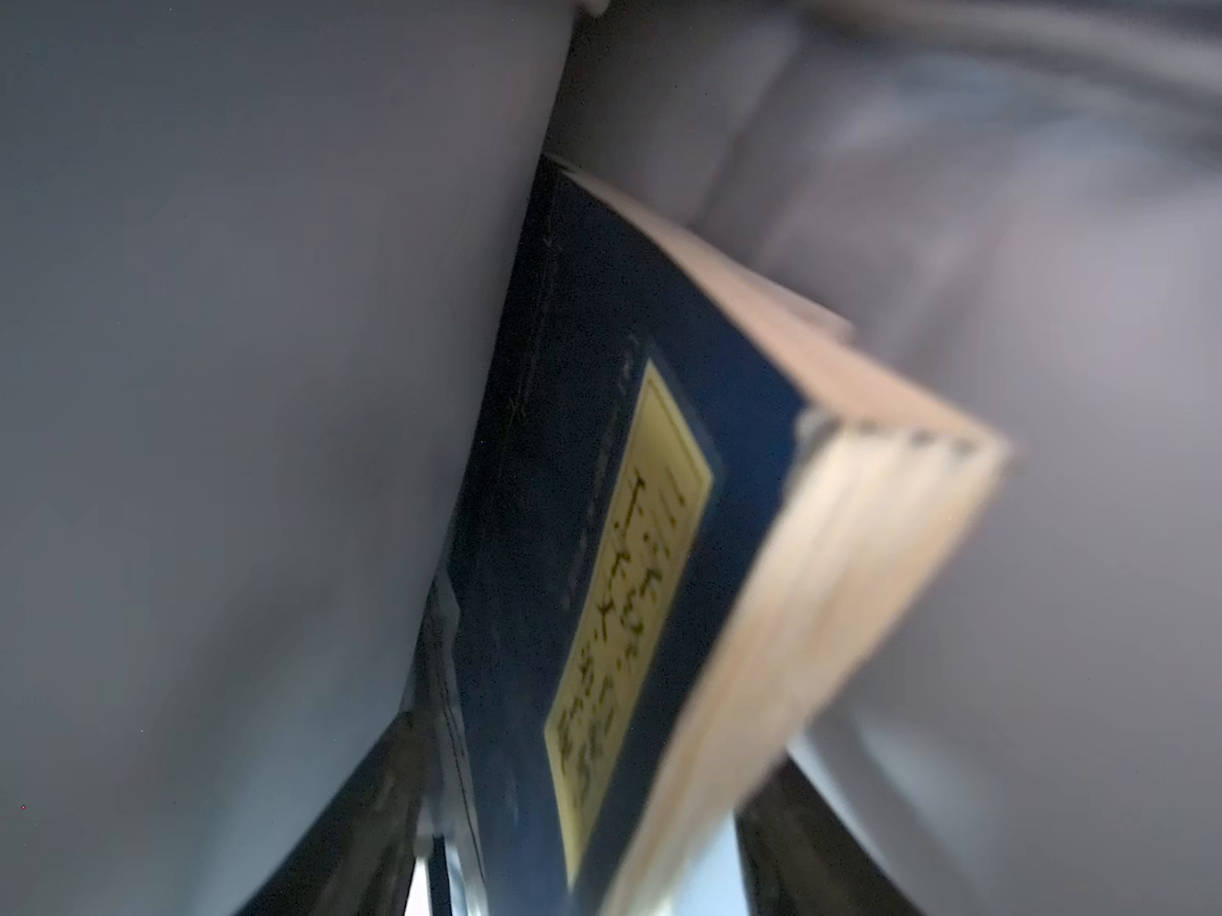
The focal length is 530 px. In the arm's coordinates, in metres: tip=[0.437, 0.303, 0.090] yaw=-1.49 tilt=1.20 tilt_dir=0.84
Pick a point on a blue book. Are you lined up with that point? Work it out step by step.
Blue book: pixel (609, 701)
Where the gripper would land, going straight down: (564, 738)
Offset right in the picture ~ 0.018 m
Offset up in the picture ~ 0.008 m
Picture right, in the arm's axes = (cos(yaw), sin(yaw)) = (cos(-1.49), sin(-1.49)) = (0.081, -0.997)
Picture up, in the arm's axes = (-sin(yaw), cos(yaw)) = (0.997, 0.081)
Move = offset right * picture right + offset up * picture up = 0.018 * (0.081, -0.997) + 0.008 * (0.997, 0.081) = (0.009, -0.017) m
Target = tip + move = (0.437, 0.303) + (0.009, -0.017) = (0.446, 0.286) m
Distance to move = sqrt(0.009**2 + (-0.017)**2) = 0.019 m
Lined up (within 0.02 m)? 0.019 < 0.02, so yes
